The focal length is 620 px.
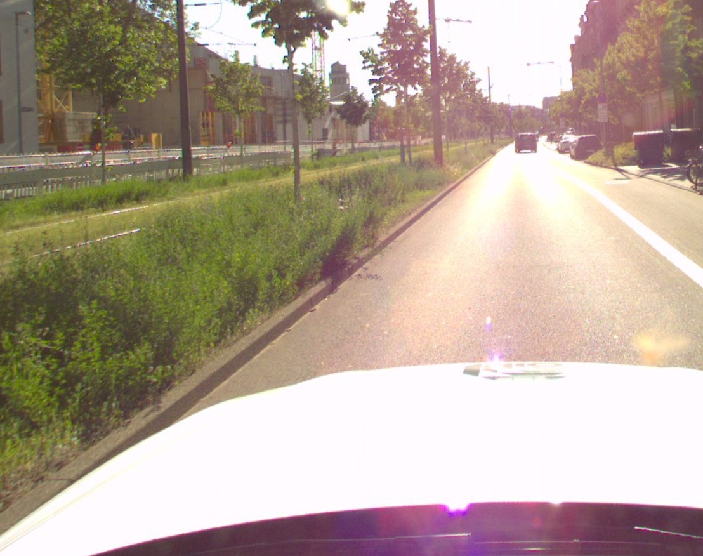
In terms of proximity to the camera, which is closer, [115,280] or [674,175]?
[115,280]

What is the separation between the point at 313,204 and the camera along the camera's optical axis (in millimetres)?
9229

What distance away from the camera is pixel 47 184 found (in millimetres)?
20623

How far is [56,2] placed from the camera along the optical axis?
41.7 m

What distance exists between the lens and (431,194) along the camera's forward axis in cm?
1502

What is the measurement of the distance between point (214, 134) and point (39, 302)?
75.7 metres

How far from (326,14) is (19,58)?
100 feet

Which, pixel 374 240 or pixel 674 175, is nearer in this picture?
pixel 374 240

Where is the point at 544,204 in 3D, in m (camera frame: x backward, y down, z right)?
(-12.99, -1.46, 4.21)

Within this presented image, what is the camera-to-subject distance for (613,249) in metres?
7.75

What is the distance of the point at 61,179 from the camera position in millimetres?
21155

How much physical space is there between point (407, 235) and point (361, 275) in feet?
8.75

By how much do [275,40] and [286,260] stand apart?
3.96m

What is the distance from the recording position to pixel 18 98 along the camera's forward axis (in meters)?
34.0

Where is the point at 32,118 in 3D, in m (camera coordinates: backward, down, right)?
(-35.05, -8.25, -15.65)

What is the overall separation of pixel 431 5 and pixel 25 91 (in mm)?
22421

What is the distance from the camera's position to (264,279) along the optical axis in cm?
571

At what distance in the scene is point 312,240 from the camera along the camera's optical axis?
24.7 ft

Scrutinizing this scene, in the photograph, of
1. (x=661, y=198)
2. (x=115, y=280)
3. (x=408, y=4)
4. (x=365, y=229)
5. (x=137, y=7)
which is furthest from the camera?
(x=137, y=7)

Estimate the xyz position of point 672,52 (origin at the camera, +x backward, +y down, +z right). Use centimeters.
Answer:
(-2297, -915, 1364)

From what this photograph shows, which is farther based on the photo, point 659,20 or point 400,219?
point 659,20

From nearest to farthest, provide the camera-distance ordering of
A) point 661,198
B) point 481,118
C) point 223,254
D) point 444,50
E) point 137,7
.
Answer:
1. point 223,254
2. point 661,198
3. point 444,50
4. point 137,7
5. point 481,118

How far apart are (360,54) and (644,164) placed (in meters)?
13.5
